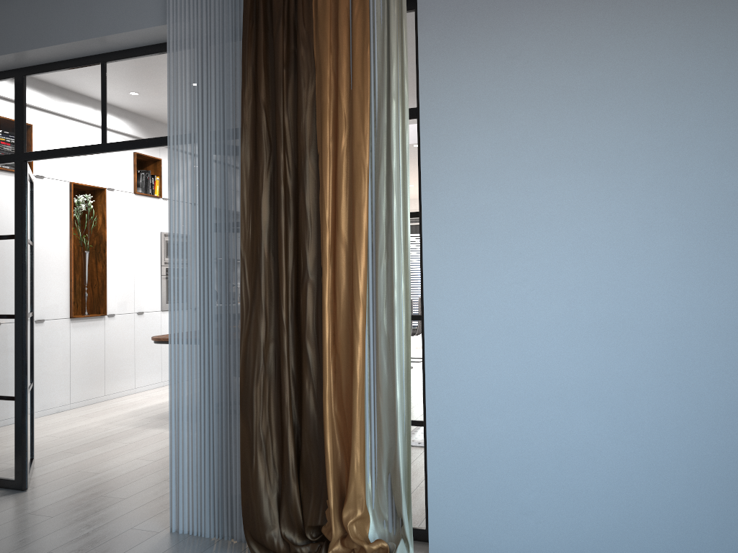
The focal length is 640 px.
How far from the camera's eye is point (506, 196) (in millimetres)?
2824

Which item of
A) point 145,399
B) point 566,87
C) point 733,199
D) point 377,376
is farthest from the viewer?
point 145,399

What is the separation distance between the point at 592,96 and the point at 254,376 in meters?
1.96

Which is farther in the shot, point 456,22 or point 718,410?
point 456,22

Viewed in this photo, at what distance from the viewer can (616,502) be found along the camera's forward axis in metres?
2.64

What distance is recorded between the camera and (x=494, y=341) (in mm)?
2827

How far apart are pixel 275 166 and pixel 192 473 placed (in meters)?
1.62

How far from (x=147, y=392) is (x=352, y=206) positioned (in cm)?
568

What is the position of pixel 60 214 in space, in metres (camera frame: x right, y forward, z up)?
(-3.20, 6.63, 0.47)

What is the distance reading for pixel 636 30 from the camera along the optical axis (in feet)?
8.72

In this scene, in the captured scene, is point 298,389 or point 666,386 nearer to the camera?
point 666,386

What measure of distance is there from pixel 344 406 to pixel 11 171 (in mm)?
2799

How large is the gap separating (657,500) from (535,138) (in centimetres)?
158

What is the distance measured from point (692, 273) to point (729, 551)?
1095 millimetres

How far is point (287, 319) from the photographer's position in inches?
119

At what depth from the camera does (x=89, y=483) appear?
13.7 feet

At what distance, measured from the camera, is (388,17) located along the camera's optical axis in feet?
9.80

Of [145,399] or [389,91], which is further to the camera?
[145,399]

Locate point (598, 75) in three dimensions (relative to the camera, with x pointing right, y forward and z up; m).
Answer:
(0.97, 2.70, 0.78)

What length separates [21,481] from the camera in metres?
4.03

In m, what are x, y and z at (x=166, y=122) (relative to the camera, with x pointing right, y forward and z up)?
(-1.18, 3.73, 0.80)

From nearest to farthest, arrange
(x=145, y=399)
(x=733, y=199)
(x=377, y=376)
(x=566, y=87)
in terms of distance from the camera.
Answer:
(x=733, y=199)
(x=566, y=87)
(x=377, y=376)
(x=145, y=399)

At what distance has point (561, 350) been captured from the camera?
8.96ft
